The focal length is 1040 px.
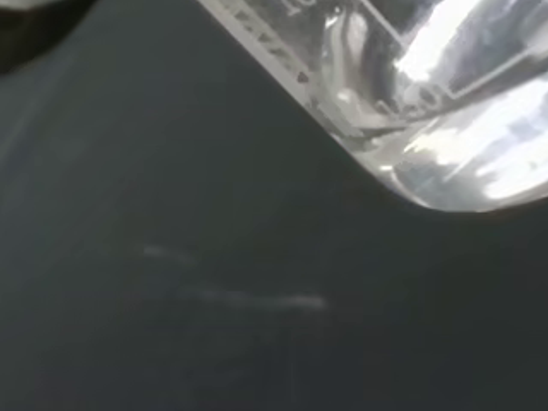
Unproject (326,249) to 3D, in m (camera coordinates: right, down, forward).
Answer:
(0.018, 0.015, 0.361)

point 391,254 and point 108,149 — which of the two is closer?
point 391,254

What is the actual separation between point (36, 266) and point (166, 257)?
0.080 metres

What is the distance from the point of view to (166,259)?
0.409 metres

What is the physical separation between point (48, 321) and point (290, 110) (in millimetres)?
132

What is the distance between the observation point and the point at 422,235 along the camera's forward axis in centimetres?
34.1

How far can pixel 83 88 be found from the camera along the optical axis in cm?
57.4

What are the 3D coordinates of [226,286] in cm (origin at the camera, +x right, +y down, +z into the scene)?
(-1.7, 2.9, 37.6)

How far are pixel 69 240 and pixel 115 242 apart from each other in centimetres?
3.2

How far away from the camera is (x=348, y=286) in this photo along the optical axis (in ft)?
1.122

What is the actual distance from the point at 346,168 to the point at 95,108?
20.2cm

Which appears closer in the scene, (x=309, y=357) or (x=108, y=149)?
(x=309, y=357)

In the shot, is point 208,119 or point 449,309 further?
point 208,119

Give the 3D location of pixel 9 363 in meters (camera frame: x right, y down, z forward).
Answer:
(-0.104, 0.062, 0.416)

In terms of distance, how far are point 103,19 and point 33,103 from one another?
0.246 feet

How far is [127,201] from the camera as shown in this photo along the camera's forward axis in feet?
1.503

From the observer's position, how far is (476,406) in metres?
0.282

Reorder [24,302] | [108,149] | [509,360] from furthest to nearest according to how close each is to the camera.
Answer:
[108,149], [24,302], [509,360]

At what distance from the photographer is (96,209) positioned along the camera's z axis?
1.535 ft

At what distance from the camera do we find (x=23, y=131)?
0.575 metres

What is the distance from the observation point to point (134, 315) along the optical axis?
394 mm

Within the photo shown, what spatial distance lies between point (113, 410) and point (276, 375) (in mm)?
65

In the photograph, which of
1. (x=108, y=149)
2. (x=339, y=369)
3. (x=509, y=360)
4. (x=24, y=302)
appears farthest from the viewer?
(x=108, y=149)
